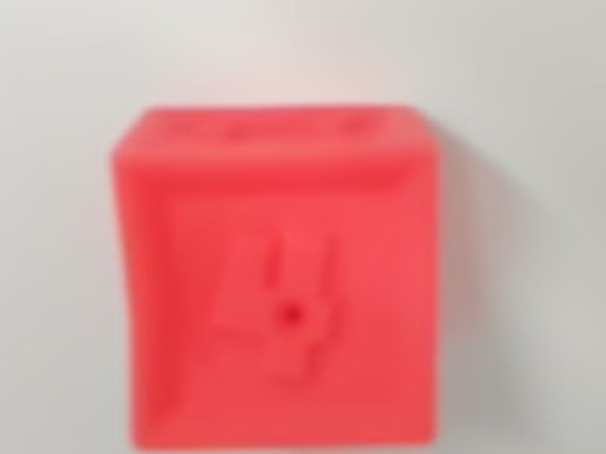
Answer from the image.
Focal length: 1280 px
### Looking at the red cube, how wide is it?
Something like 5.2 cm.

